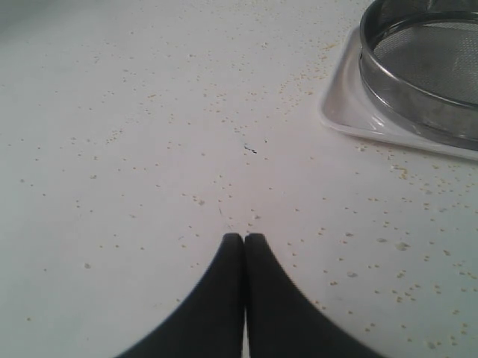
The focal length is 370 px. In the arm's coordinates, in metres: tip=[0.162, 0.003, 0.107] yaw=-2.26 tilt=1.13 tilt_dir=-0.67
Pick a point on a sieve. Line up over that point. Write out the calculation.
Sieve: pixel (419, 66)
Going straight down, the gripper lands: below the picture
Gap right in the picture ≈ 0.170 m
Gap up in the picture ≈ 0.254 m
Picture right, in the arm's axes = (cos(yaw), sin(yaw)) = (cos(-2.26), sin(-2.26)) = (-0.636, -0.772)
Picture up, in the arm's axes = (-sin(yaw), cos(yaw)) = (0.772, -0.636)
Move = gap right × picture right + gap up × picture up = 0.170 × (-0.636, -0.772) + 0.254 × (0.772, -0.636) = (0.088, -0.293) m
Target = tip + move = (0.162, 0.003) + (0.088, -0.293) = (0.250, -0.290) m
Distance to move = √(0.088² + (-0.293)²) = 0.306 m
Lined up already (within 0.02 m)? 0.306 ≥ 0.02, so no
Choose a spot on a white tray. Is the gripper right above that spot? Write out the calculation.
White tray: pixel (349, 112)
Going straight down, the gripper lands: below the picture
Gap right in the picture ≈ 0.098 m
Gap up in the picture ≈ 0.211 m
Picture right, in the arm's axes = (cos(yaw), sin(yaw)) = (cos(-2.26), sin(-2.26)) = (-0.636, -0.772)
Picture up, in the arm's axes = (-sin(yaw), cos(yaw)) = (0.772, -0.636)
Move = gap right × picture right + gap up × picture up = 0.098 × (-0.636, -0.772) + 0.211 × (0.772, -0.636) = (0.101, -0.210) m
Target = tip + move = (0.162, 0.003) + (0.101, -0.210) = (0.263, -0.207) m
Distance to move = √(0.101² + (-0.210)²) = 0.233 m
Lined up (within 0.02 m)? 0.233 ≥ 0.02, so no
